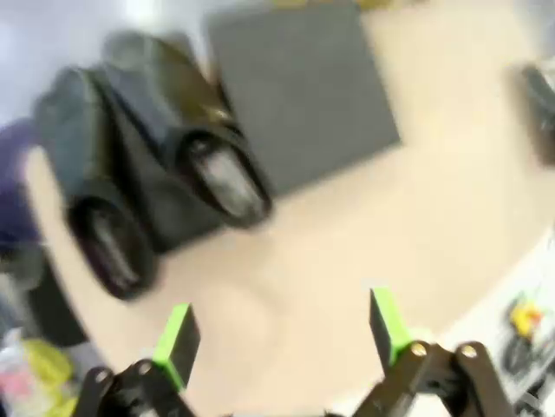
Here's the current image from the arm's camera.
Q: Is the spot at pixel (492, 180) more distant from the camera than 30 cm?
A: Yes
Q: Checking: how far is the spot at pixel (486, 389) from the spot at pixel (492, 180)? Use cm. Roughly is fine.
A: Approximately 58 cm
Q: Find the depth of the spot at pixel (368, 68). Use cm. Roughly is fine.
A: Approximately 39 cm
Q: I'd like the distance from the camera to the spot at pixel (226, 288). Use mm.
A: Approximately 433 mm
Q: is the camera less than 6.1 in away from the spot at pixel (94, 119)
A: No
